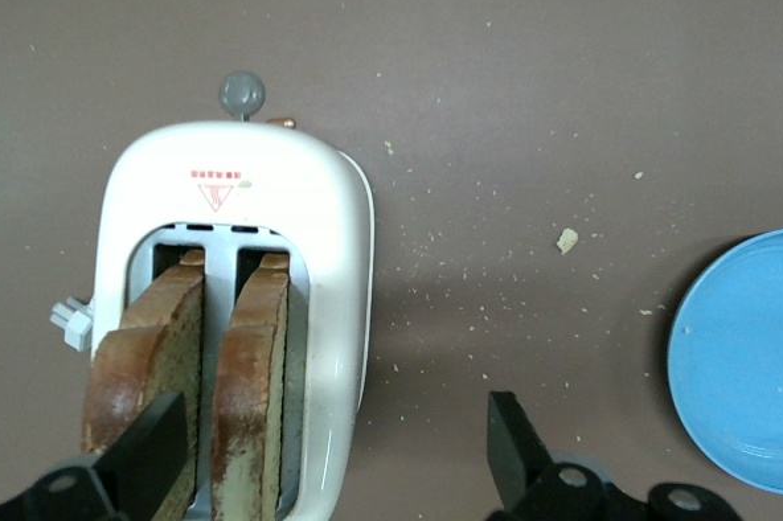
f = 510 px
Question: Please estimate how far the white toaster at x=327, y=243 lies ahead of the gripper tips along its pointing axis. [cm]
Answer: 8.4 centimeters.

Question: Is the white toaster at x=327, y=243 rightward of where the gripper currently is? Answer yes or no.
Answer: No.

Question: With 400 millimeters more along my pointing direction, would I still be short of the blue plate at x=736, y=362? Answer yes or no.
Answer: No.

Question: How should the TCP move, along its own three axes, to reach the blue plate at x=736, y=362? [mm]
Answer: Right by 293 millimeters; down by 76 millimeters; forward by 223 millimeters.

